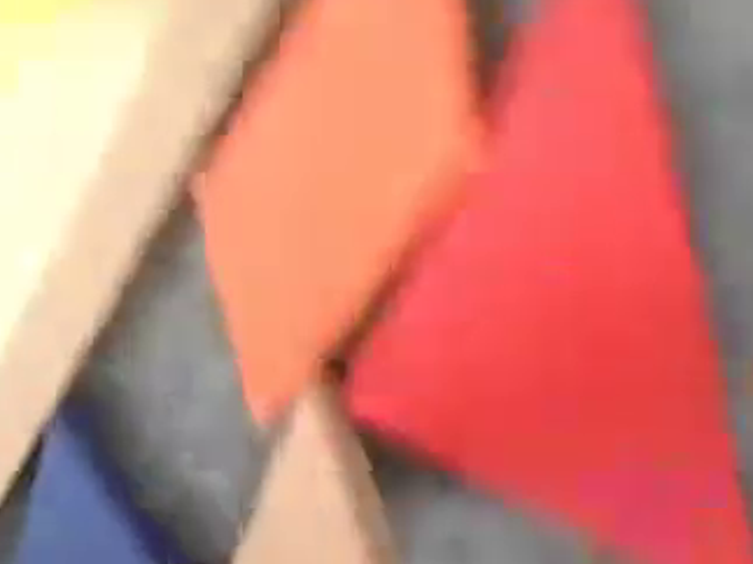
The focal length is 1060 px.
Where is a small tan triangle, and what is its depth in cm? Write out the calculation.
Position in the image: (308, 530)
Endpoints: (253, 505), (395, 556)
Apparent span = √((395 − 253)² + (556 − 505)²) = 151 px
Real span ≈ 2.3 cm
Depth = focal length × real span ÷ apparent span = 1060 × 2.3 ÷ 151 = 16.1 cm
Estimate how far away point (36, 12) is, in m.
0.127
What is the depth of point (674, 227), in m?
0.132
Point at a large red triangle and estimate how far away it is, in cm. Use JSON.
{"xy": [572, 341], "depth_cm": 14.1}
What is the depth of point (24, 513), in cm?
17.3
